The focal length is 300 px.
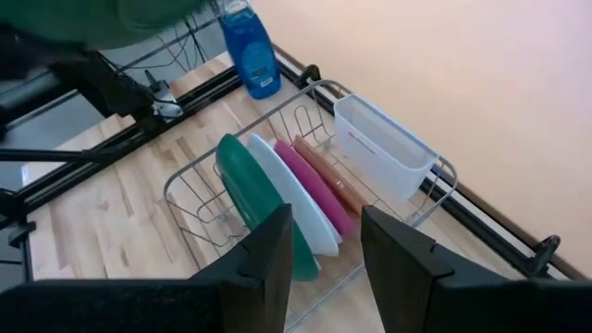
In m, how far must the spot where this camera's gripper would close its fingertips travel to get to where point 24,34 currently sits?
0.235

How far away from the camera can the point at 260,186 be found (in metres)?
0.350

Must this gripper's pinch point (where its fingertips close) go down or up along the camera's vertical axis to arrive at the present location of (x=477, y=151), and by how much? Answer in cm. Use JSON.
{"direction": "up", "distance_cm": 5.3}

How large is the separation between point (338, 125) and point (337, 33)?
489 millimetres

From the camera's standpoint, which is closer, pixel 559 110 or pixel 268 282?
pixel 268 282

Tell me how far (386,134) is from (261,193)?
0.262 metres

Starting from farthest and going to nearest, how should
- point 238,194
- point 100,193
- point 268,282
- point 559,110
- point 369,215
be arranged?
point 100,193 → point 559,110 → point 238,194 → point 369,215 → point 268,282

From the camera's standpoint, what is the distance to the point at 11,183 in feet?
2.500

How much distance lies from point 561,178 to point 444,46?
1.404 feet

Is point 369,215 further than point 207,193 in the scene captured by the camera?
No

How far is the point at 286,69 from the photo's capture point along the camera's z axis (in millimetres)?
822

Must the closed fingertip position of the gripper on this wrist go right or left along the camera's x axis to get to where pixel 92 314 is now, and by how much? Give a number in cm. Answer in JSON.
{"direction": "left", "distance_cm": 3.6}

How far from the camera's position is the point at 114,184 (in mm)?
718

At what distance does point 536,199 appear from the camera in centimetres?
51.3

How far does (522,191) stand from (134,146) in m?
0.863

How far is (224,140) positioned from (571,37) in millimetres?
861

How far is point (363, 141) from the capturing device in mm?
487

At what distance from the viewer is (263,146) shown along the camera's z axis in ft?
1.275

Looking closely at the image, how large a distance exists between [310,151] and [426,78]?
44.8 centimetres

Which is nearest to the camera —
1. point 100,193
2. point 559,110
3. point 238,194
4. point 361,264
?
point 238,194

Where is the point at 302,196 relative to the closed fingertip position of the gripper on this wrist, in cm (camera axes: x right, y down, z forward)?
(-0.6, 1.5, 25.2)

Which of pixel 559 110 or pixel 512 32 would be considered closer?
pixel 559 110

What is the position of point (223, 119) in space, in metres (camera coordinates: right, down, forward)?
(-0.196, -0.126, 0.774)

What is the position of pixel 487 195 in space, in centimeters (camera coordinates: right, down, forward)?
(34.1, 4.9, 53.5)

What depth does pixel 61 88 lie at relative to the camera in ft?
2.957

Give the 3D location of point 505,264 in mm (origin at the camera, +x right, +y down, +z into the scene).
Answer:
(326, 151, 467)

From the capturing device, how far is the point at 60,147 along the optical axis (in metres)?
0.825
